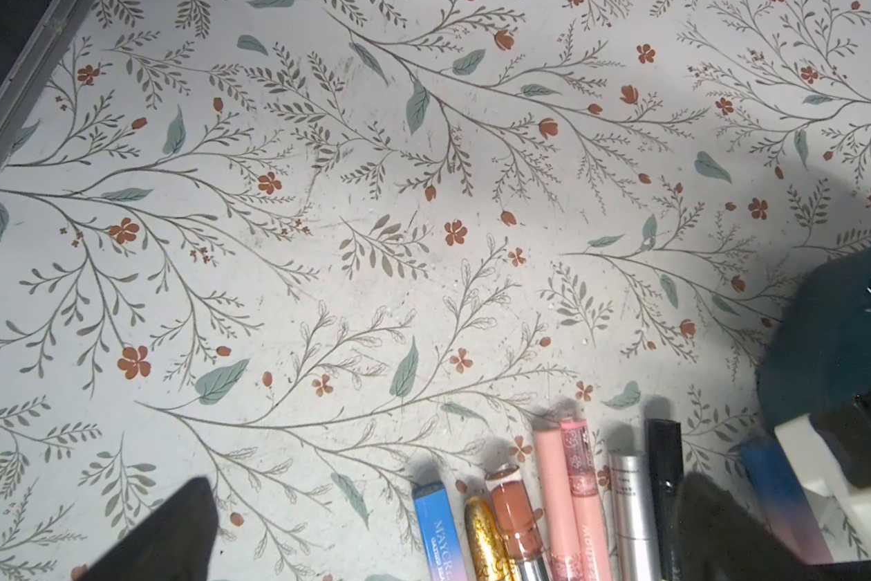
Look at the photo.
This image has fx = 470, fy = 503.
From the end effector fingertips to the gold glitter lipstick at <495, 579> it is 20.8 centimeters.
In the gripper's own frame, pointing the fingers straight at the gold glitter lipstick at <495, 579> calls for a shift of 2.9 centimeters to the right and 18.7 centimeters down.
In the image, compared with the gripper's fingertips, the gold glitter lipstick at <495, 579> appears lower.
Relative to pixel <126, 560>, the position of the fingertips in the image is higher.
